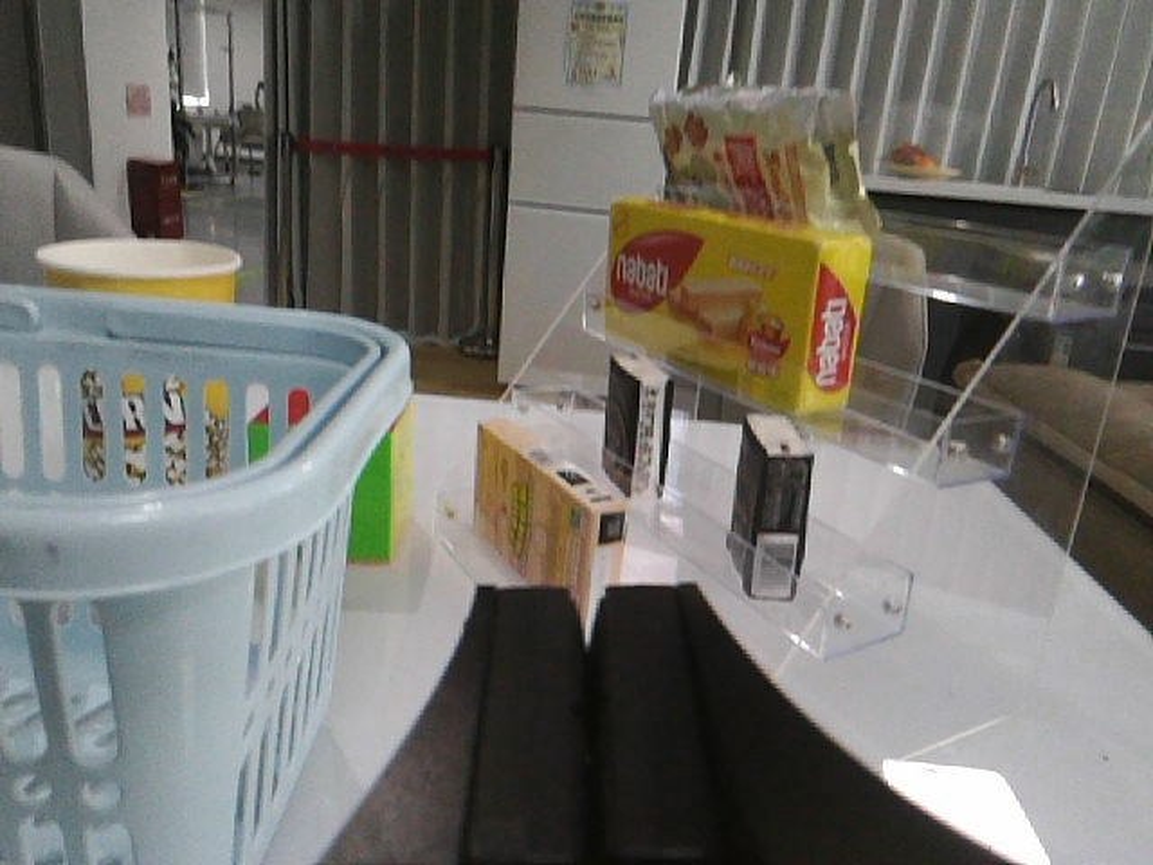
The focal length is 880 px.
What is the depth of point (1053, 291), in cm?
38.8
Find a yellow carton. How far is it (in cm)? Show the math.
Position in the image: (750, 301)
Opposite edges: (717, 381), (744, 216)
Span in pixels = sqrt((744 - 717)^2 + (381 - 216)^2) = 167 px
True span: about 9.5 cm
Depth = focal length * true span / span in pixels = 880 * 9.5 / 167 = 50.1 cm
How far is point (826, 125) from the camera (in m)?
0.489
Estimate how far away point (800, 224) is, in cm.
50.3
